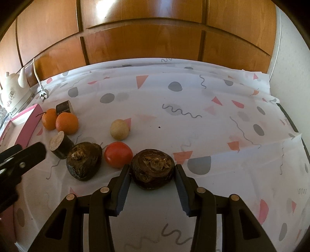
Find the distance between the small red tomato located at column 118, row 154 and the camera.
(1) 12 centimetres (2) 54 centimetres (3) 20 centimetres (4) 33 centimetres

(1) 12 centimetres

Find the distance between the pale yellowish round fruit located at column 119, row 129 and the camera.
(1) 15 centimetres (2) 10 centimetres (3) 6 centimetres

(1) 15 centimetres

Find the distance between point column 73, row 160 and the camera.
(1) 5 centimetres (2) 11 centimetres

(2) 11 centimetres

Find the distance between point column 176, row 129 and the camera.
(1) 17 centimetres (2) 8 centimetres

(1) 17 centimetres

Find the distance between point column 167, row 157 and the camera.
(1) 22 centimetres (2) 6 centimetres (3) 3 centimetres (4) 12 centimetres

(4) 12 centimetres

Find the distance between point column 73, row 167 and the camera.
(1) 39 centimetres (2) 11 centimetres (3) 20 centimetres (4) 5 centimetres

(2) 11 centimetres

